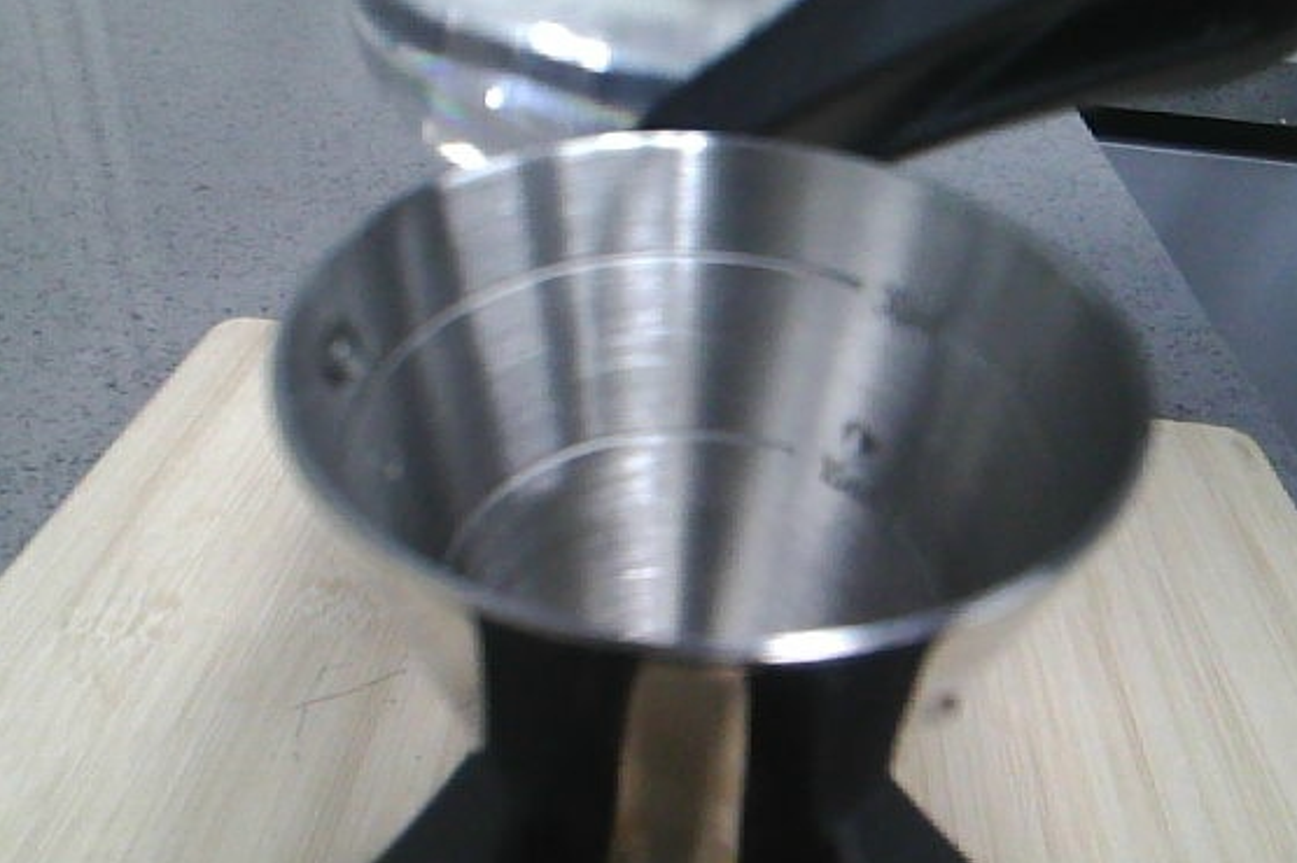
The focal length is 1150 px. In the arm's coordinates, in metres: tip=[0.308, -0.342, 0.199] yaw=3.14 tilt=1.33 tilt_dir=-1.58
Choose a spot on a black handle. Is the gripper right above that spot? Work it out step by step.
Black handle: at (973, 22)
Spot straight below the gripper: (666, 756)
Offset right in the image ≈ 0.018 m
Offset up in the image ≈ 0.006 m
Image right, in the arm's axes = (cos(yaw), sin(yaw)) = (cos(3.14), sin(3.14)) = (-1.000, 0.002)
Image up, in the arm's axes = (-sin(yaw), cos(yaw)) = (-0.002, -1.000)
Move = offset right × image right + offset up × image up = 0.018 × (-1.000, 0.002) + 0.006 × (-0.002, -1.000) = (-0.018, -0.006) m
Target = tip + move = (0.308, -0.342) + (-0.018, -0.006) = (0.290, -0.348) m
Length of the move = √((-0.018)² + (-0.006)²) = 0.019 m
Lined up (within 0.02 m)? 0.019 < 0.02, so yes
